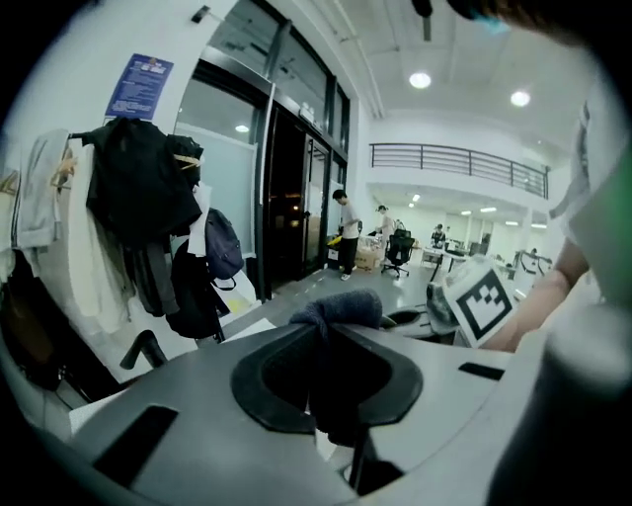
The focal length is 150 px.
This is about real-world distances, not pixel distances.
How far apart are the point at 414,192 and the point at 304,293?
4860mm

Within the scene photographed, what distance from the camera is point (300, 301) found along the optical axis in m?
2.041

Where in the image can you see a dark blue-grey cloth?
[336, 312]

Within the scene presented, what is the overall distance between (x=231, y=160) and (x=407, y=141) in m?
5.127

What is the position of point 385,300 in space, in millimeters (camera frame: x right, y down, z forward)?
(1076, 819, 2240)

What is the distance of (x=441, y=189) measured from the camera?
11.679 feet

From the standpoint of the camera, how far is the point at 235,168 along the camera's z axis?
1.295m

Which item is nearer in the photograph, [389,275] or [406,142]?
[389,275]

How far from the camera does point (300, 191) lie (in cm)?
222.2

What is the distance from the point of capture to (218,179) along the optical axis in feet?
3.862

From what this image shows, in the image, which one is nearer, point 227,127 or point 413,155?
point 227,127

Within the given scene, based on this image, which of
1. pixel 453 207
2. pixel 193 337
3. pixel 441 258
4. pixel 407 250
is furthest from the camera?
pixel 453 207

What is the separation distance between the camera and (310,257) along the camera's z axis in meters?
2.830

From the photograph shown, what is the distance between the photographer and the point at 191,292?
580mm

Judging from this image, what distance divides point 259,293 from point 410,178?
4.997 meters

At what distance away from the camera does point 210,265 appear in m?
0.658

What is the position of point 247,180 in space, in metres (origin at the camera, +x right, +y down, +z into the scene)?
(-0.784, -0.767, 1.449)

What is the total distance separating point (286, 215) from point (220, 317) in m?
1.626
